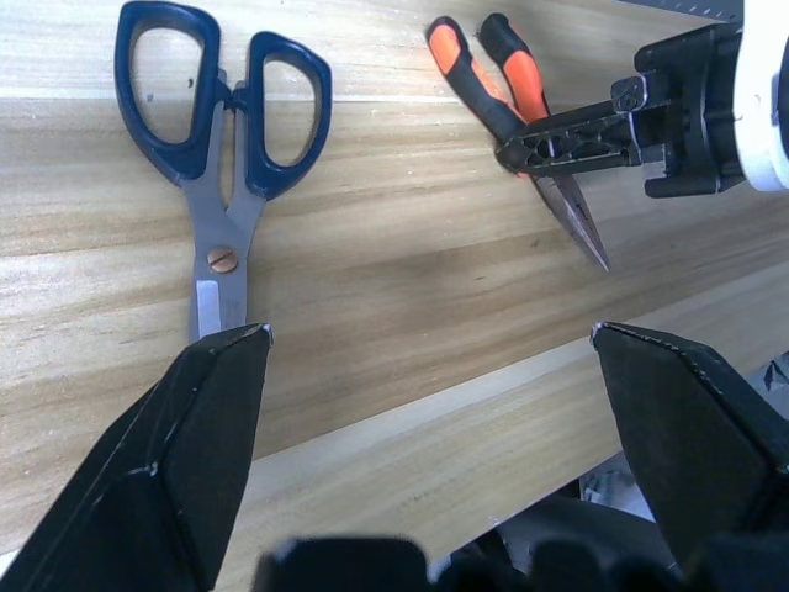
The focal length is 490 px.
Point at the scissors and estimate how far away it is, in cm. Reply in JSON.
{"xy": [223, 231], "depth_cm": 16.9}
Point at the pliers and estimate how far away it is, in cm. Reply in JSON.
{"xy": [506, 117], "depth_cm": 24.3}
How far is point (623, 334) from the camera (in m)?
0.096
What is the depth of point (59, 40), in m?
0.170
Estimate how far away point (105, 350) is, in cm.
14.9
